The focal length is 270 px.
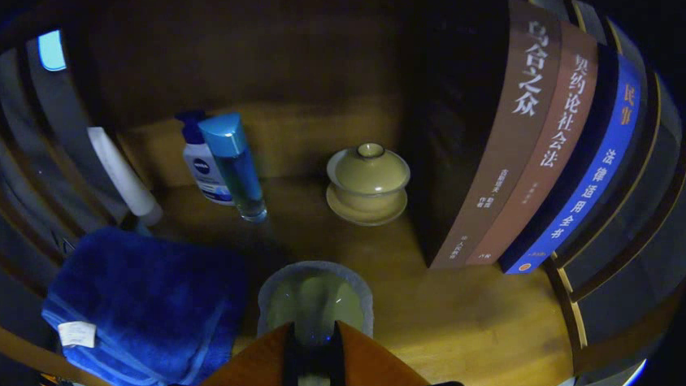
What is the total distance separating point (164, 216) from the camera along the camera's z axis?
11.83 inches

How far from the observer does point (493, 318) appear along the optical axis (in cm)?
19.0

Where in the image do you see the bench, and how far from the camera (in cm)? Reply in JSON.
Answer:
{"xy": [463, 315], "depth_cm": 19.7}

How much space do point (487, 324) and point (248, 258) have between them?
0.247 metres

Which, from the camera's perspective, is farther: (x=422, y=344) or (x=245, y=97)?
(x=245, y=97)

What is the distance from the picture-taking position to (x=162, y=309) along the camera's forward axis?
0.145 meters

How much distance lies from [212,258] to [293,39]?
24.6 cm

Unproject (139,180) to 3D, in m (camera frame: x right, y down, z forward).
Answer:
(-0.248, -0.025, 0.258)

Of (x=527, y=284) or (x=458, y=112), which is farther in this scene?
(x=527, y=284)

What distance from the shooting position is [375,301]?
0.699 feet

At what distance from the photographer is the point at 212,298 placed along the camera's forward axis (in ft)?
0.550

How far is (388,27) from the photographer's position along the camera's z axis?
0.211 metres

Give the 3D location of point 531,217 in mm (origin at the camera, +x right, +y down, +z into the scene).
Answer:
(159, 17, 180)

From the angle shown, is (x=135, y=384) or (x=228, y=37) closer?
(x=135, y=384)

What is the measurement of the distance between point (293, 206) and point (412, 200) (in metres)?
0.139

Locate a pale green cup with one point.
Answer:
(314, 301)

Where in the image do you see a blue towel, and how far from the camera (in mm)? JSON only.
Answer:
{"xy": [146, 306], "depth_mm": 142}

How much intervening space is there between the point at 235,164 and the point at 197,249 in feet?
0.312

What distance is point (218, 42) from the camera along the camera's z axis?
0.685ft

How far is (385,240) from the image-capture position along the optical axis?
266 mm
